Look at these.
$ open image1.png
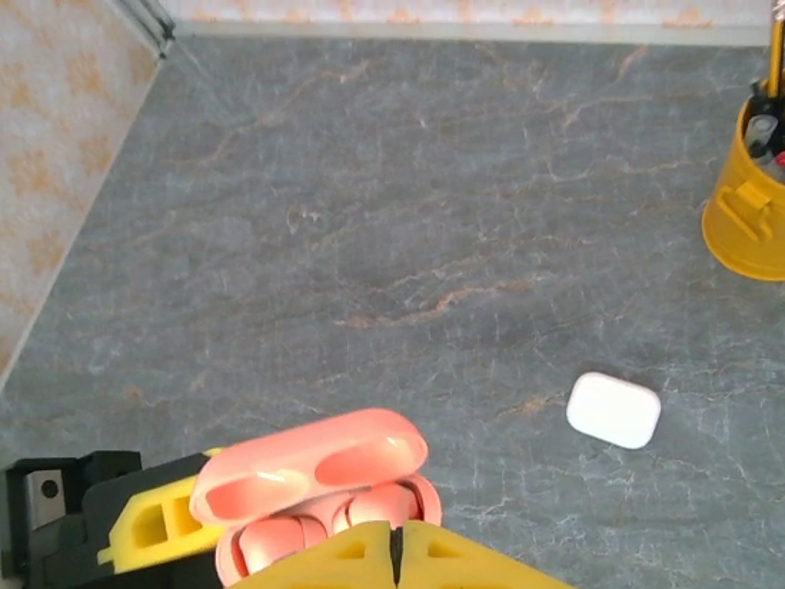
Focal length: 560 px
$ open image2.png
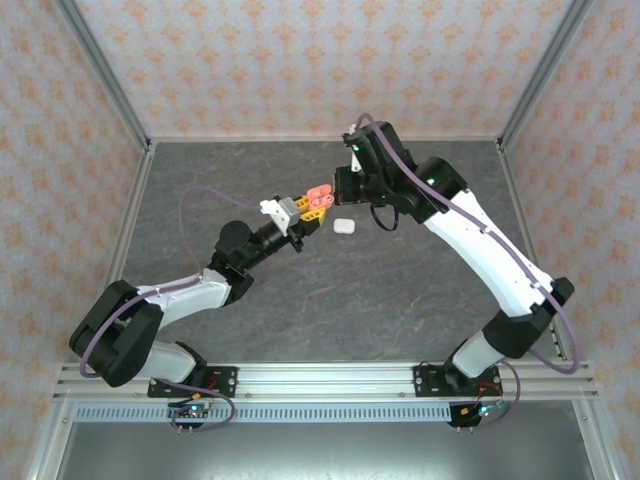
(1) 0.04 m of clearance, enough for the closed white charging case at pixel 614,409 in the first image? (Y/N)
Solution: N
